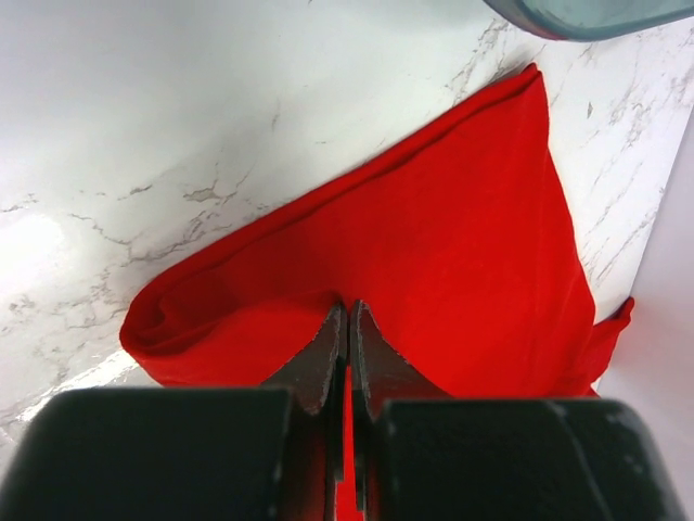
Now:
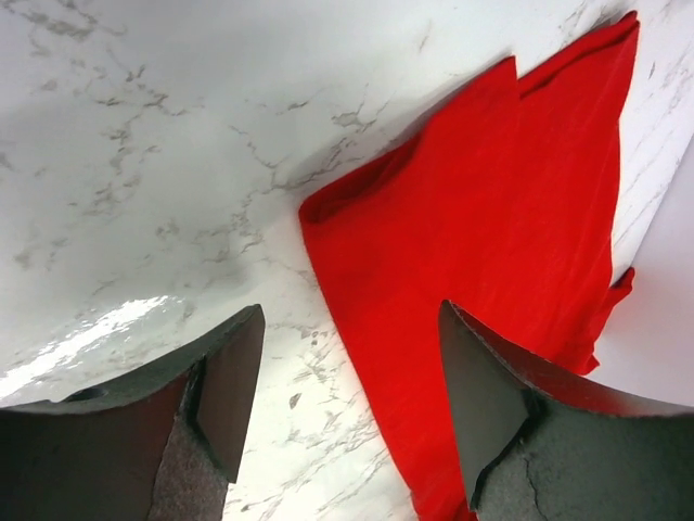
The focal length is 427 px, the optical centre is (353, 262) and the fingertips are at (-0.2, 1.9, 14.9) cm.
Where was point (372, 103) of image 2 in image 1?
[228, 178]
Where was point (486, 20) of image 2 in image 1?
[349, 90]
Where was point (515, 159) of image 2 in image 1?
[423, 210]
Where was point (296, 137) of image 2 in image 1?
[147, 216]
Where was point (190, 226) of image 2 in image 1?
[46, 300]
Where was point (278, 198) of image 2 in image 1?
[139, 269]
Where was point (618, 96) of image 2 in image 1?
[539, 140]
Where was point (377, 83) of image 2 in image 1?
[229, 160]
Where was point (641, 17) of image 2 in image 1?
[546, 67]
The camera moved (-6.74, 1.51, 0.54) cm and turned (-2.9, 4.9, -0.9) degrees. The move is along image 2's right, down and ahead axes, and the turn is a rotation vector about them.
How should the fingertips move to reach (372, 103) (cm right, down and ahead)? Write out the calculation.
Same point in image 1: (228, 178)
Lens distortion: small
Without the rotation = (228, 178) rotated by (2.9, -4.9, 0.9) degrees = (187, 150)
Disparity in x = 187 − 372 = -185 px
Pixels from centre = 187 − 353 = -166 px
Depth = (focal length × move right − pixels from centre × move ahead) / disparity = (427 × (-6.74) − (-166) × 0.54) / (-185) = (-2877.98 − (-89.64)) / (-185) = -2788.34 / (-185) = 15.1 cm
Right of the camera = (x − centre x) × depth / focal length = (372 − 353) × 15.1 / 427 = 0.7 cm
Down from the camera = (y − centre y) × depth / focal length = (103 − 262) × 15.1 / 427 = -5.6 cm
Offset = (right, down, depth) − fingertips = (0.7, -5.6, 15.1) − (-0.2, 1.9, 14.9) = (0.9, -7.5, 0.2) cm
Would the fingertips close on that exact spot? no
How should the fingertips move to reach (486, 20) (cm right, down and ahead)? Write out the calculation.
Same point in image 1: (349, 90)
Lens distortion: small
Without the rotation = (349, 90) rotated by (2.9, -4.9, 0.9) degrees = (315, 63)
Disparity in x = 315 − 486 = -171 px
Pixels from centre = 315 − 353 = -38 px
Depth = (focal length × move right − pixels from centre × move ahead) / disparity = (427 × (-6.74) − (-38) × 0.54) / (-171) = (-2877.98 − (-20.52)) / (-171) = -2857.46 / (-171) = 16.7 cm
Right of the camera ≈ 5.3 cm
Down from the camera ≈ -9.6 cm
Offset = (right, down, depth) − fingertips = (5.3, -9.6, 16.7) − (-0.2, 1.9, 14.9) = (5.5, -11.5, 1.8) cm
Would the fingertips close on that exact spot? no
